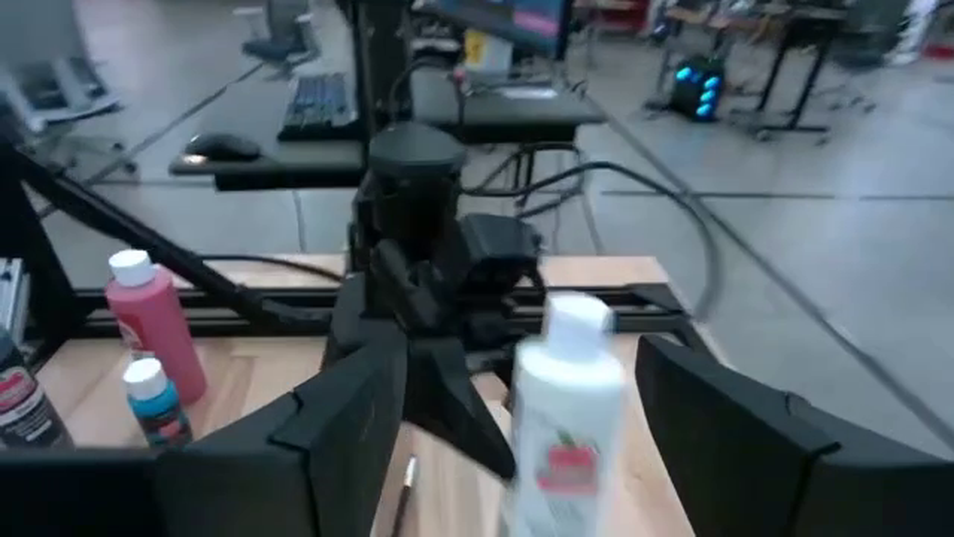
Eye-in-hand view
The paint bottle at column 140, row 290, left of the hand or right of it? Left.
Before approaching the white-capped bottle at column 571, row 375, how far must I move horizontally and vertically to be lined up? No need to be exact. Say it as you would aloud. Right three centimetres, then down seven centimetres.
How far left or right of the fingertips is the white cap at column 130, row 263? No need to be exact. Say it as you would aloud. Left thirty centimetres.
Compute the distance along the gripper's forward axis from the finger tips to the white-capped bottle at column 571, row 375. No need to be exact. Say it as you would aloud. Ten centimetres.
